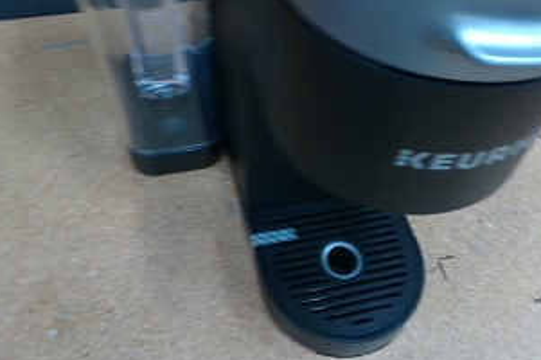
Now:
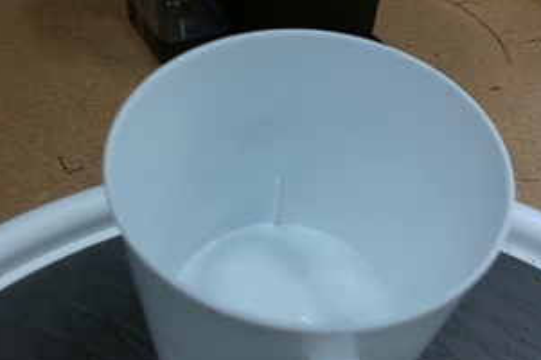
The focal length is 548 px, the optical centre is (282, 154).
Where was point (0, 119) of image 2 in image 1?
out of view
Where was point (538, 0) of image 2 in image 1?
out of view
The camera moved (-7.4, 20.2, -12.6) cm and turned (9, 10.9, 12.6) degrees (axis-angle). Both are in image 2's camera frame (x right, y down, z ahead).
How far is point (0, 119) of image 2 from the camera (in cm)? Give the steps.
In image 1: out of view, so can't triangulate
Depth ≈ 46.8 cm
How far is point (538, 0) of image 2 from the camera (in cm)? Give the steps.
In image 1: out of view, so can't triangulate
Depth ≈ 68.2 cm
